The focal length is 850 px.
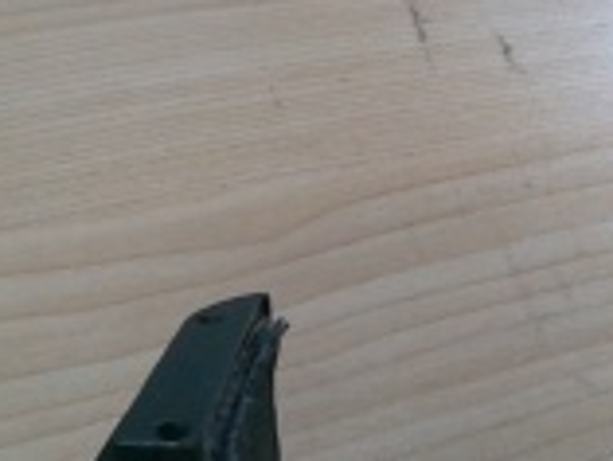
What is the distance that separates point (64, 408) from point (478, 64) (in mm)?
135

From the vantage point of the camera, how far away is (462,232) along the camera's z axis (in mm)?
190

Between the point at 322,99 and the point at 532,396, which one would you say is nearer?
the point at 532,396

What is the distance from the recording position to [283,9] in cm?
24.9

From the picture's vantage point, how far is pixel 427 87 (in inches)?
8.75

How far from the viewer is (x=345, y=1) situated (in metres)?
0.25

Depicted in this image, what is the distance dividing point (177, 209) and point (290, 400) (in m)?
0.06

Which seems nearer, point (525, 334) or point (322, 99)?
point (525, 334)

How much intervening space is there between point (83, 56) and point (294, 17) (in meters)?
0.06

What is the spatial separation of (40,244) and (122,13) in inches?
3.37

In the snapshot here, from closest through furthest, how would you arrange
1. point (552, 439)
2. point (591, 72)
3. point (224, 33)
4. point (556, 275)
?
point (552, 439) → point (556, 275) → point (591, 72) → point (224, 33)

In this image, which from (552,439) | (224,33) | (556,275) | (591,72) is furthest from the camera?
(224,33)

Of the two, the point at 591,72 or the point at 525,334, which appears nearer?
the point at 525,334

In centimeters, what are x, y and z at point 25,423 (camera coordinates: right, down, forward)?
(-5.5, 3.8, 16.8)

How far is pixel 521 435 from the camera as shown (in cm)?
15.6

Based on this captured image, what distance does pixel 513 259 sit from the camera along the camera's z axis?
0.18 metres

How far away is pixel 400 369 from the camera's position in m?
0.17

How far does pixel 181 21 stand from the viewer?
249 millimetres

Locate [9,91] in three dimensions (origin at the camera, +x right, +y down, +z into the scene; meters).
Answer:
(-0.078, -0.036, 0.235)

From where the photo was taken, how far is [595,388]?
161 mm

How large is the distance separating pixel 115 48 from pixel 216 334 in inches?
6.61

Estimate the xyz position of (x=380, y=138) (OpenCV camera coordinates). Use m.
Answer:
(0.019, -0.022, 0.212)

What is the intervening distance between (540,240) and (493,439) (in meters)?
0.05
